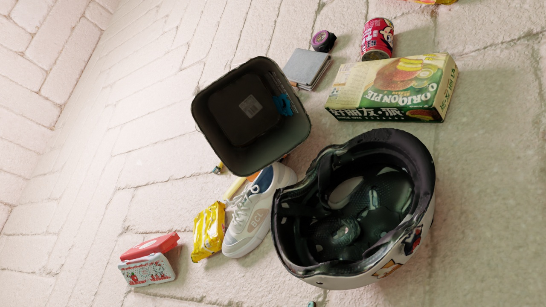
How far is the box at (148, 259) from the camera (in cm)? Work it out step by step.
Edges: (117, 266), (171, 266)
Real size ~ 14.5 cm
Size in the image = 171 - 117 = 54 px
Focal length ~ 390 px
Distance = focal length * real size / size in the image = 390 * 14.5 / 54 = 104.7 cm
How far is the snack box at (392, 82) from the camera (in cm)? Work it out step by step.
Edges: (332, 86), (455, 85)
Real size ~ 24.2 cm
Size in the image = sqrt((455 - 332)**2 + (86 - 85)**2) = 123 px
Distance = focal length * real size / size in the image = 390 * 24.2 / 123 = 76.7 cm
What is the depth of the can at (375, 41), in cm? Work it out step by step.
Edges: (378, 17), (377, 59)
Real size ~ 9.3 cm
Size in the image = sqrt((378 - 377)**2 + (59 - 17)**2) = 42 px
Distance = focal length * real size / size in the image = 390 * 9.3 / 42 = 86.4 cm
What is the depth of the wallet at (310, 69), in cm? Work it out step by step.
Edges: (316, 51), (293, 86)
Real size ~ 10.6 cm
Size in the image = sqrt((316 - 293)**2 + (86 - 51)**2) = 42 px
Distance = focal length * real size / size in the image = 390 * 10.6 / 42 = 98.4 cm
